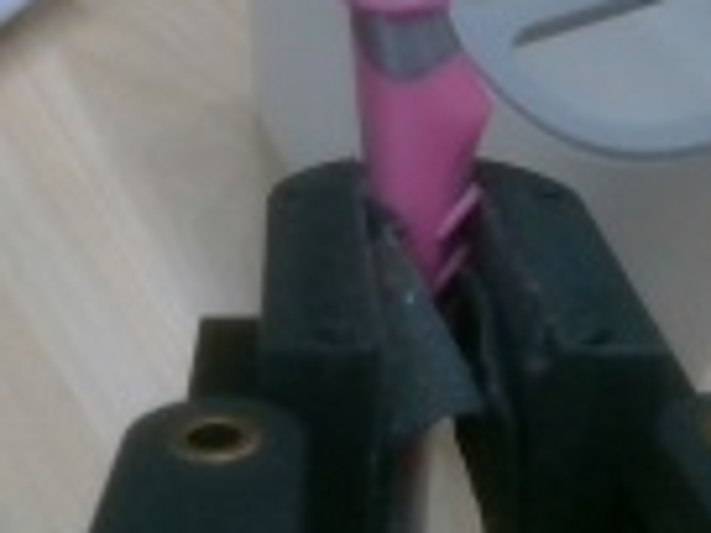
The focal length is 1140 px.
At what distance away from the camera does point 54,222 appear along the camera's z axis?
11.84 inches

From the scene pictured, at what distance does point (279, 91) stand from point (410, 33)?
208mm

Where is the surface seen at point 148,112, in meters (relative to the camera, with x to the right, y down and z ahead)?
(-0.060, -0.045, 0.326)

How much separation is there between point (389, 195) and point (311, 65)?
173 millimetres

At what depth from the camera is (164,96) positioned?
331mm

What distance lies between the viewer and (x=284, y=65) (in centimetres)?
28.5

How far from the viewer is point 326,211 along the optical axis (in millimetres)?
95

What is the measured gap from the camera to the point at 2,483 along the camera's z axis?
0.844 feet

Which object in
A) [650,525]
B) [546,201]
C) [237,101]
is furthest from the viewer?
[237,101]

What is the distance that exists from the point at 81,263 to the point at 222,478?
235mm

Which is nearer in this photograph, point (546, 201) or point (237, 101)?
point (546, 201)

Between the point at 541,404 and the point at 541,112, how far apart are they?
4.20 inches

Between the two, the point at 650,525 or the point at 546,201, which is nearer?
the point at 650,525

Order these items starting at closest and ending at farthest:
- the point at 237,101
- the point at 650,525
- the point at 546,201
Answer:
the point at 650,525
the point at 546,201
the point at 237,101

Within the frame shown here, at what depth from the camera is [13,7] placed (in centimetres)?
33.0

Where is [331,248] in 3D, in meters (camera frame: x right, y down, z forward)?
(-0.002, -0.002, 0.090)

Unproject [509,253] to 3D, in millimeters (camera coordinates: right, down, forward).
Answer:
(12, -1, 88)

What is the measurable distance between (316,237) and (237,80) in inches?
9.96

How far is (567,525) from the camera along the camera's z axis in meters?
0.08

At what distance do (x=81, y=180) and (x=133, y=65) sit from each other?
4.7 cm

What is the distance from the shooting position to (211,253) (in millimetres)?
298

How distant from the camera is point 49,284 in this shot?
0.29 meters
